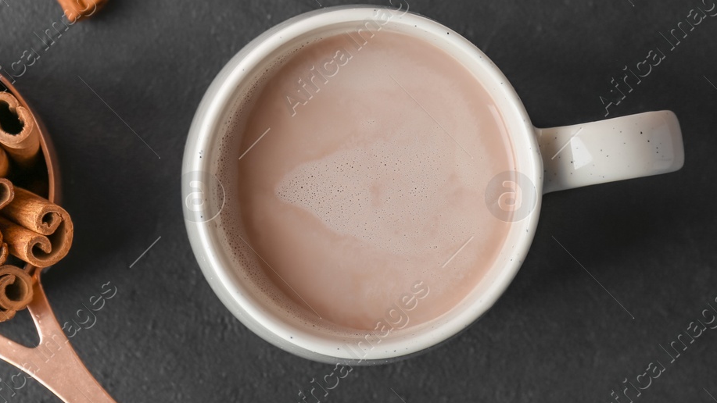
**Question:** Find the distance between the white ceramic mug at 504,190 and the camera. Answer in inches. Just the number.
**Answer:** 13.0

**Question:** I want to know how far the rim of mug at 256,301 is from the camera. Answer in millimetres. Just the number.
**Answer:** 311

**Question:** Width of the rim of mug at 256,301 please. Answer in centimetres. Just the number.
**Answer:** 8.9

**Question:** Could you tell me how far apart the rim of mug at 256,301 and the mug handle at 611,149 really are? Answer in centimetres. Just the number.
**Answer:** 9.5

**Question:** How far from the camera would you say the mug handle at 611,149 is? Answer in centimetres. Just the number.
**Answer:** 30.5

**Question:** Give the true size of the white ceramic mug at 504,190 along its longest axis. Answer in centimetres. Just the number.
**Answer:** 12.5

